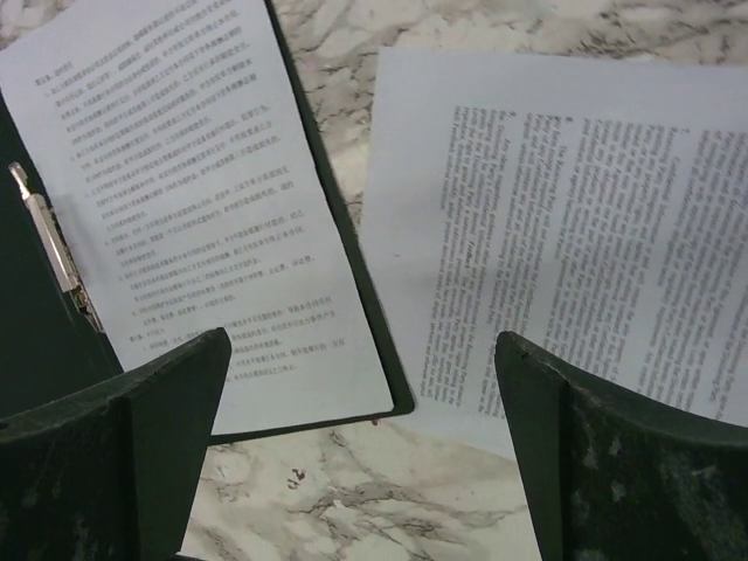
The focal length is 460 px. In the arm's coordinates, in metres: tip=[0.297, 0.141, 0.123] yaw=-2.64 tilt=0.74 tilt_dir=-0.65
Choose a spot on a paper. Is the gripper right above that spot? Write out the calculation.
Paper: pixel (154, 111)
Going straight down, the gripper lands at: (438, 279)
Gap right in the image ≈ -0.180 m
Gap up in the image ≈ 0.100 m
Image right, in the arm's axes = (cos(yaw), sin(yaw)) = (cos(-2.64), sin(-2.64)) = (-0.877, -0.481)
Image up, in the arm's axes = (-sin(yaw), cos(yaw)) = (0.481, -0.877)
Move = gap right × image right + gap up × image up = -0.180 × (-0.877, -0.481) + 0.100 × (0.481, -0.877) = (0.206, -0.001) m
Target = tip + move = (0.297, 0.141) + (0.206, -0.001) = (0.503, 0.140) m
Length of the move = √(0.206² + (-0.001)²) = 0.206 m
Lined up (within 0.02 m)? 0.206 ≥ 0.02, so no
